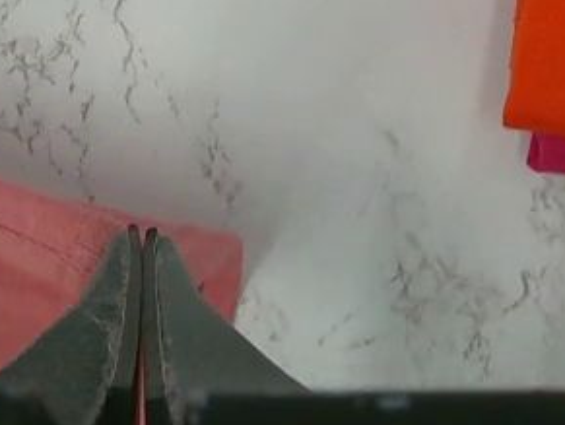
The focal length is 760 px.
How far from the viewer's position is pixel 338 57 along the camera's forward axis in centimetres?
26.2

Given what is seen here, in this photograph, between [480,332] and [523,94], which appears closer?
[523,94]

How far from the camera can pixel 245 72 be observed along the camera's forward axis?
0.862 ft

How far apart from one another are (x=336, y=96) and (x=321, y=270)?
0.193 ft

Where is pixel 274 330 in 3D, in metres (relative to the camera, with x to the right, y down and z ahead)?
(-0.003, 0.037, 0.247)

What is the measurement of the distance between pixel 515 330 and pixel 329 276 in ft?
0.185

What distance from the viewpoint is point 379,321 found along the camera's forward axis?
246 millimetres

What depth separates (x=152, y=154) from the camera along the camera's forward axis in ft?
0.849

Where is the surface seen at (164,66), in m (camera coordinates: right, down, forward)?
(-0.042, -0.052, 0.265)

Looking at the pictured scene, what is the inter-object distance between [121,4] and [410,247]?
5.21 inches

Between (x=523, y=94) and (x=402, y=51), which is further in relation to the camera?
(x=402, y=51)

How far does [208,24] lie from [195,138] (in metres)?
0.043

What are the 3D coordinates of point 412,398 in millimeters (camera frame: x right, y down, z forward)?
(6, 8, 36)

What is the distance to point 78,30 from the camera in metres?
0.269

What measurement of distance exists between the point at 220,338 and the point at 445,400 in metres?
0.062

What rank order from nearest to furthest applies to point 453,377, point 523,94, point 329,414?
point 329,414 → point 523,94 → point 453,377

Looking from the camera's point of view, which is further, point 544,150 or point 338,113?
point 338,113

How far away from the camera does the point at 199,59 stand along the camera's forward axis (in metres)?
0.264

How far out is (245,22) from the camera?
0.266 m

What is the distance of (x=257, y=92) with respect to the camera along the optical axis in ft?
0.858

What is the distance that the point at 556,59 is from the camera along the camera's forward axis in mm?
219

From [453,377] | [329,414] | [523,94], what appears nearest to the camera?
[329,414]

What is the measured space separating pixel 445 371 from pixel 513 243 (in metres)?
0.045
